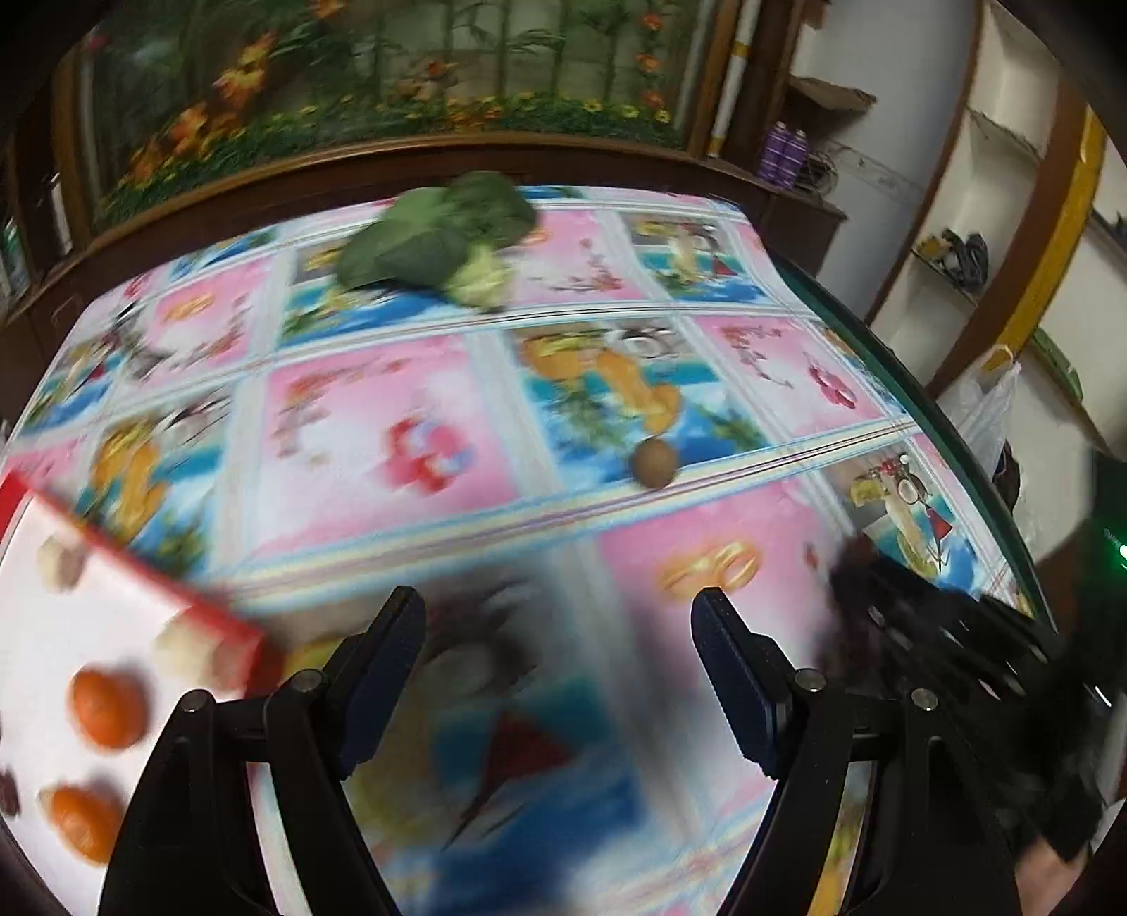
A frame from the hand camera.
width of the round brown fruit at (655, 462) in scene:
2.0cm
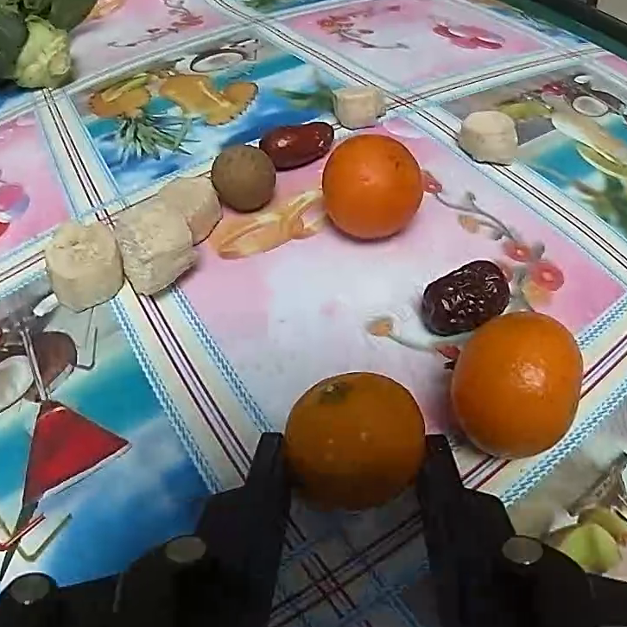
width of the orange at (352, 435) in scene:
2.9cm
